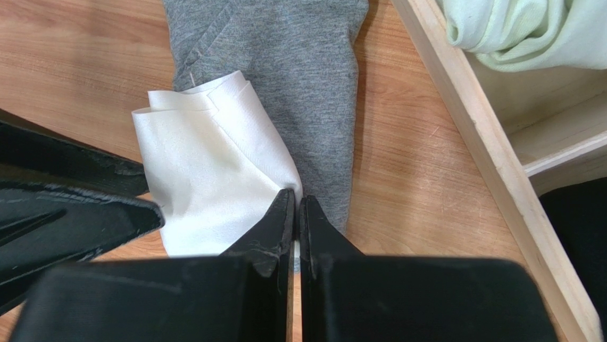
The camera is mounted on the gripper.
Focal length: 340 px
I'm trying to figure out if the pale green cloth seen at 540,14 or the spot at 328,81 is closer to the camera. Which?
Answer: The pale green cloth seen at 540,14
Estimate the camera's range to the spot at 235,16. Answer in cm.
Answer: ~15.2 cm
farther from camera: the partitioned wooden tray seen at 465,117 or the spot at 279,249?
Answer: The partitioned wooden tray seen at 465,117
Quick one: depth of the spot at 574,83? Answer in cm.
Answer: ~13.1 cm
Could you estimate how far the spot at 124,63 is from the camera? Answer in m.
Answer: ~0.188 m
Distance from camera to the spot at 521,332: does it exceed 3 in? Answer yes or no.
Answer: No
